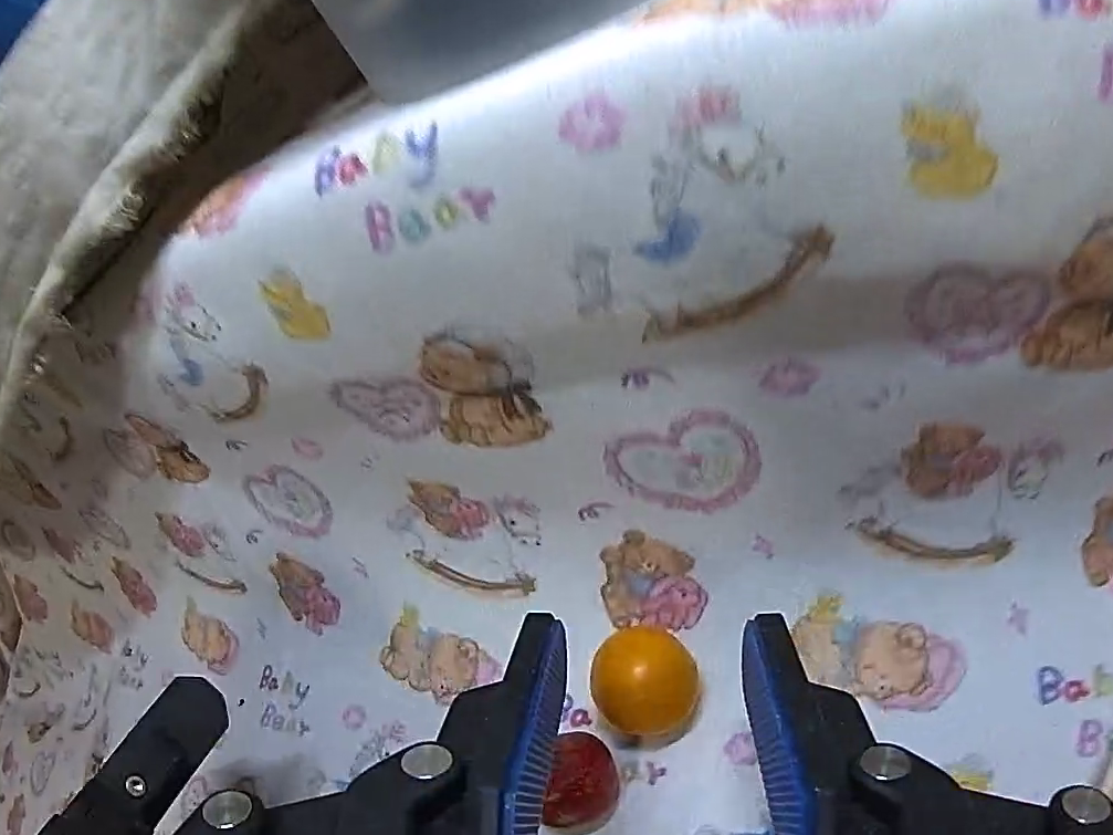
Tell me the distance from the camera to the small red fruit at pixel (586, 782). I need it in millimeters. It's about 150mm away.
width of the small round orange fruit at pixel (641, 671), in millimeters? About 27mm, judging by the image.
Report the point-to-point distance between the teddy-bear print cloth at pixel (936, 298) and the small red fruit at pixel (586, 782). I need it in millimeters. Looks like 132mm.
